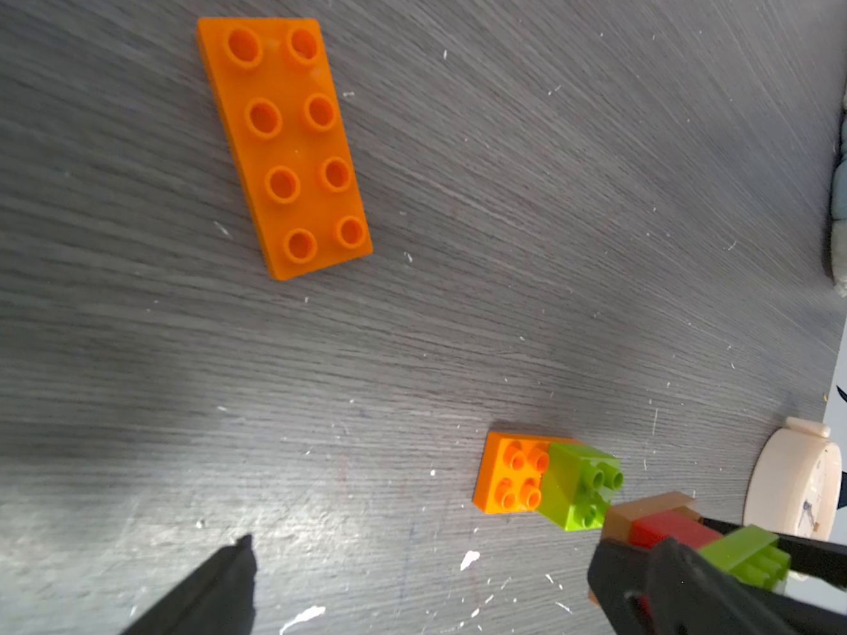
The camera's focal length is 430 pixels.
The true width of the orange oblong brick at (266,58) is 3 centimetres.
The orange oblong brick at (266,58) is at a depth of 11 centimetres.
